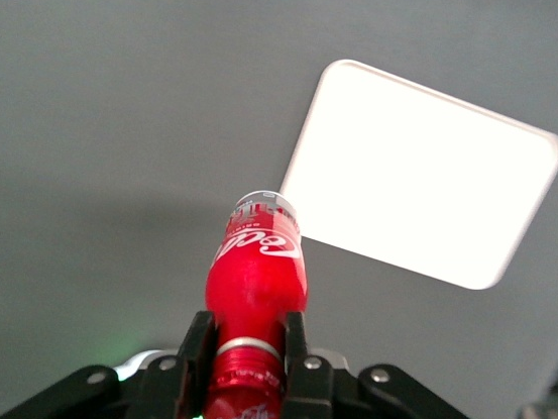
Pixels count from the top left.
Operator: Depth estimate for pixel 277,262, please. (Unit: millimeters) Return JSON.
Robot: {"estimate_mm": 158}
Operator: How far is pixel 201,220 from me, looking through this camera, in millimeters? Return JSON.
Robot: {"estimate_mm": 595}
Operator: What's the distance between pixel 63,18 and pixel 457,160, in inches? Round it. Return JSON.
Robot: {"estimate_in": 23}
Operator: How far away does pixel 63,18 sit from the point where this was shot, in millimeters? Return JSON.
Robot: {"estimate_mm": 503}
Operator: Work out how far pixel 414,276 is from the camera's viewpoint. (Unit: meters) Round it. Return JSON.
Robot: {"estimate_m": 0.64}
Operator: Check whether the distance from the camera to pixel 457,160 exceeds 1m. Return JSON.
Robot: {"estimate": false}
